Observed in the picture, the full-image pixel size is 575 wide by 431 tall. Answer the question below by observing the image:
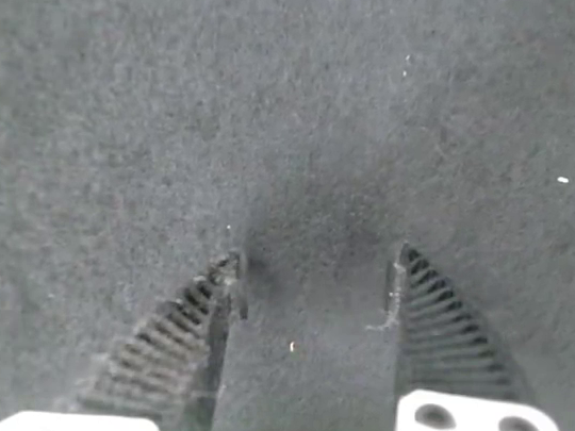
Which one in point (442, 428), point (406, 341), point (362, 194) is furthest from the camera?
point (362, 194)

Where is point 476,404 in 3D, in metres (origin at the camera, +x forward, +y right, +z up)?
(0.080, 0.031, -0.031)

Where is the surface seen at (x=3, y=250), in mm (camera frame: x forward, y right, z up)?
(119, -69, -9)

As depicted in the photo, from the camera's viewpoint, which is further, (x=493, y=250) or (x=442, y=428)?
(x=493, y=250)

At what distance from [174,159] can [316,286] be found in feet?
0.163

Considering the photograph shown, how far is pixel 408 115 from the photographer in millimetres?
118

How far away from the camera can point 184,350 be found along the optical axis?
0.090 metres

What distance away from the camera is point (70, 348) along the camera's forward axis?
0.419ft

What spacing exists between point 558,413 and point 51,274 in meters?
0.150

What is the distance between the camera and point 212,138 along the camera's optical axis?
0.115 meters

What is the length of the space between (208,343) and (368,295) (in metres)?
0.054

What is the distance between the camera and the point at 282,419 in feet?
0.461

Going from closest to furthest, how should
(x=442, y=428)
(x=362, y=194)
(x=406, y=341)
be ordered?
(x=442, y=428) < (x=406, y=341) < (x=362, y=194)

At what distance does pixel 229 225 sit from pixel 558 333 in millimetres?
99

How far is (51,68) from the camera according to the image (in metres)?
0.107

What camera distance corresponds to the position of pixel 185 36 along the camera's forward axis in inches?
4.25

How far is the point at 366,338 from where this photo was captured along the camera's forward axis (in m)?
0.135

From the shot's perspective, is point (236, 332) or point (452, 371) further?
point (236, 332)

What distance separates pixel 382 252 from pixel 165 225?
5.7cm

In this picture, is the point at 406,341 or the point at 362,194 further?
the point at 362,194

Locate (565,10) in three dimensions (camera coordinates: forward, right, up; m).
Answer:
(0.114, 0.066, 0.049)

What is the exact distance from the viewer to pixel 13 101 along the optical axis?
10.9 cm

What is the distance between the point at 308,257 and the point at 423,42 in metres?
0.060
